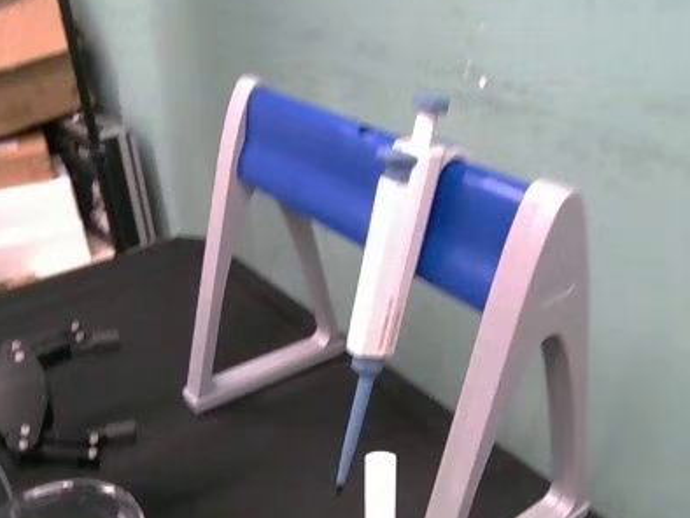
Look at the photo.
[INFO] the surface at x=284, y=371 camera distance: 24.8in.
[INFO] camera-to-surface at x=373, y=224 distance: 14.5in.
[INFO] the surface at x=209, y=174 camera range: 58.0in.
